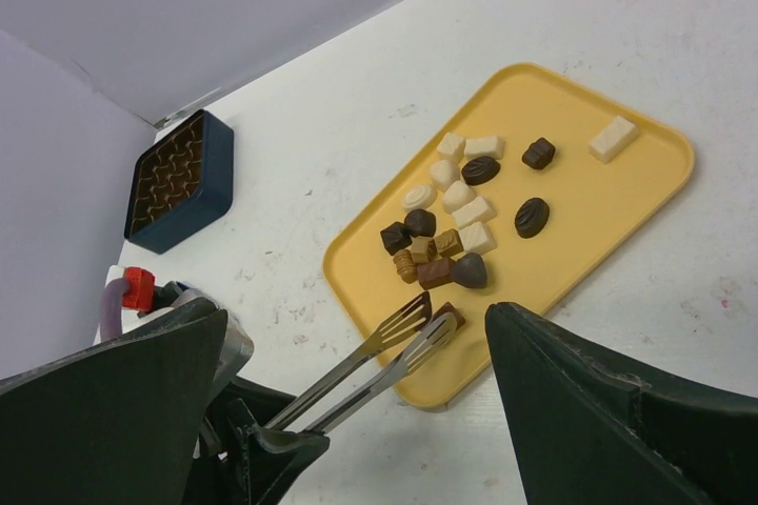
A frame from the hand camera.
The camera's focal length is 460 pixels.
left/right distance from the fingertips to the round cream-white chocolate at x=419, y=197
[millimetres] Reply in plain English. The off-center distance of the round cream-white chocolate at x=419, y=197 from the gripper centerline is 62 millimetres to the right.
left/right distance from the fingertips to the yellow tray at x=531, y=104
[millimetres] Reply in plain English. The off-center distance of the yellow tray at x=531, y=104 from the gripper centerline is 169 millimetres to the right.
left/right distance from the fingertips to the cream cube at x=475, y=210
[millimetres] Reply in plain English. The off-center distance of the cream cube at x=475, y=210 from the gripper centerline is 107 millimetres to the right.
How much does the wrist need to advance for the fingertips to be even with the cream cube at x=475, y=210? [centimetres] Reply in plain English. The forward offset of the cream cube at x=475, y=210 from the gripper's fingertips along the gripper's pointing direction is 21.6 centimetres.
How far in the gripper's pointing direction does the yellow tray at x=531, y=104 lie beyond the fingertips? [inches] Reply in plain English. Ignoring sideways offset, the yellow tray at x=531, y=104 is ahead of the fingertips along the approach axis by 12.4 inches.
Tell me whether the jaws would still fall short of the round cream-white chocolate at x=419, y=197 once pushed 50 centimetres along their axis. No
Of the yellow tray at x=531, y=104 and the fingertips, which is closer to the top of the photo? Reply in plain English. The yellow tray at x=531, y=104 is closer to the top edge than the fingertips.
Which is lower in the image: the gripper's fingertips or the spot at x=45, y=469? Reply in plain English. The spot at x=45, y=469 is lower in the image.
